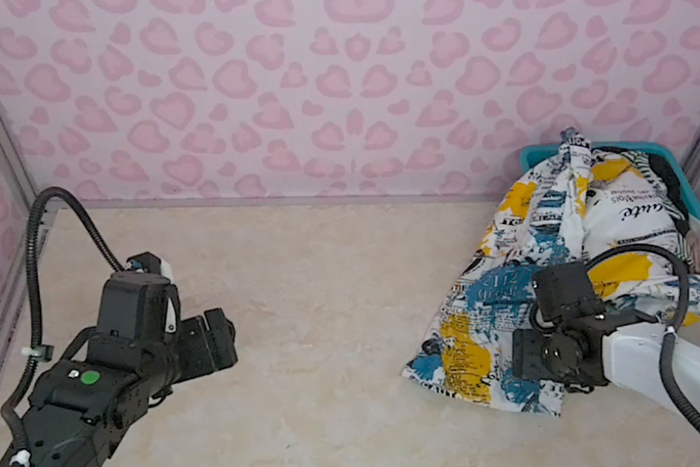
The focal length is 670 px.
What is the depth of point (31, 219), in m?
0.60
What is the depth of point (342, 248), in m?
1.17
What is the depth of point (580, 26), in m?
1.01
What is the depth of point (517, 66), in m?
1.06
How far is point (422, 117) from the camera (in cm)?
113.2
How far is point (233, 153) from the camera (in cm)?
118.6
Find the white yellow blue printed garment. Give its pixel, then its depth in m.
(573, 205), 0.955 m
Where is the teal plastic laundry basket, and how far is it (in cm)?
(529, 157), 115.9 cm
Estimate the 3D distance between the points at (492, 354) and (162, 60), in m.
0.68
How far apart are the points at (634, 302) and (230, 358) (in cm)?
57.6
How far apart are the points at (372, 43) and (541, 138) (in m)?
0.35
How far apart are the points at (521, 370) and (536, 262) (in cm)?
18.4
